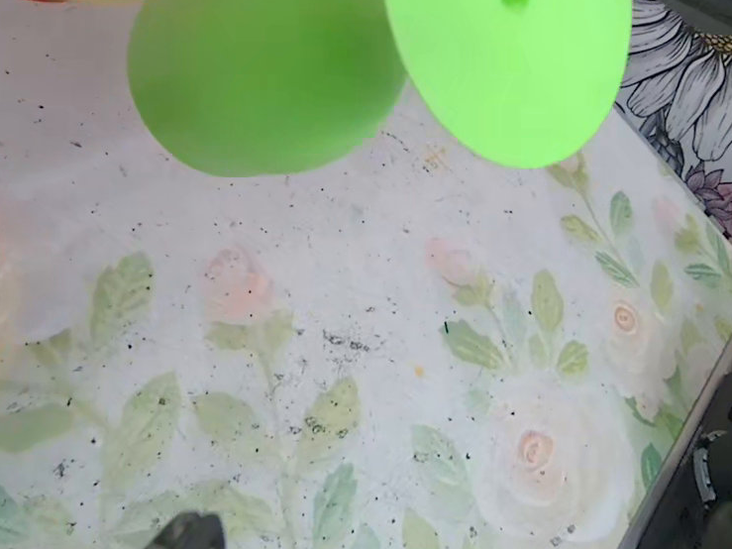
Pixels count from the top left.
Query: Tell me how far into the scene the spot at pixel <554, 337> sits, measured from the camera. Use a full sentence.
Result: Measured from the camera, the spot at pixel <554, 337> is 51.0 centimetres away.
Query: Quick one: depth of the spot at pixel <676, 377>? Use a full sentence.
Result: The spot at pixel <676, 377> is at a depth of 54.1 centimetres.
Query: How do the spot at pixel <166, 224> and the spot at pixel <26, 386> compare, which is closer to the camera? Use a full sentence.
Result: Between the spot at pixel <166, 224> and the spot at pixel <26, 386>, the one more in the foreground is the spot at pixel <26, 386>.
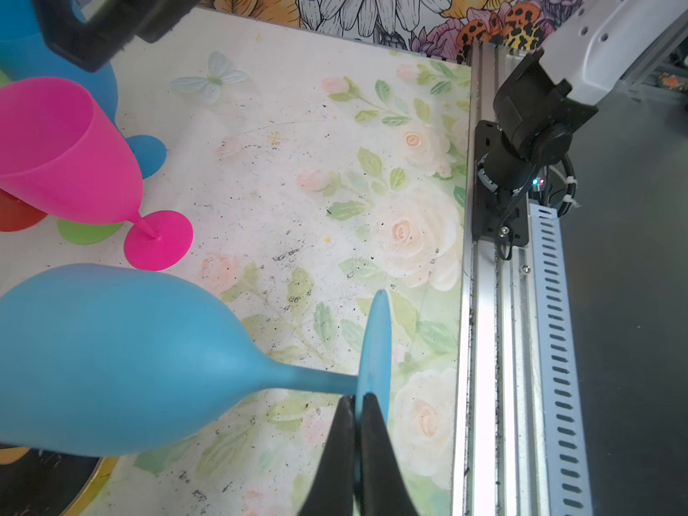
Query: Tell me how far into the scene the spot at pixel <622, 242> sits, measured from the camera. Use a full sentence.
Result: Measured from the camera, the spot at pixel <622, 242> is 37.1 centimetres away.
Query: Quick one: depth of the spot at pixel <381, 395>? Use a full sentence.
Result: The spot at pixel <381, 395> is at a depth of 11.8 centimetres.
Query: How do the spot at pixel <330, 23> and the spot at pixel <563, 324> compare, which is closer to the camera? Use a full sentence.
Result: Between the spot at pixel <330, 23> and the spot at pixel <563, 324>, the one more in the foreground is the spot at pixel <563, 324>.
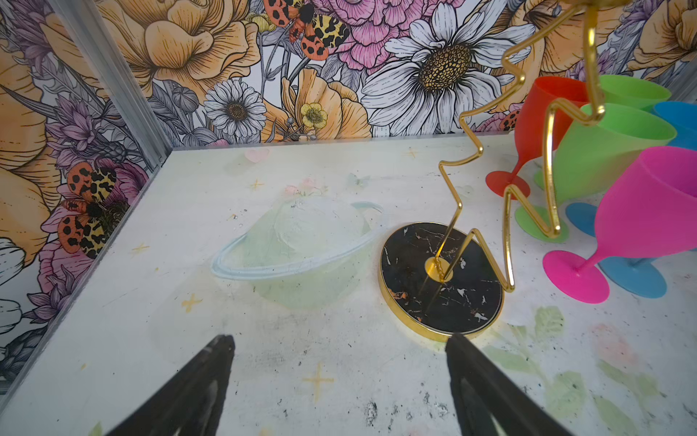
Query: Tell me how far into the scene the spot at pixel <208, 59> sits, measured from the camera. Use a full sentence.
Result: Measured from the camera, the spot at pixel <208, 59> is 46.7 centimetres away.
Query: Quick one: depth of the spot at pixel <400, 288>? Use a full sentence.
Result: The spot at pixel <400, 288> is at a depth of 30.2 centimetres.
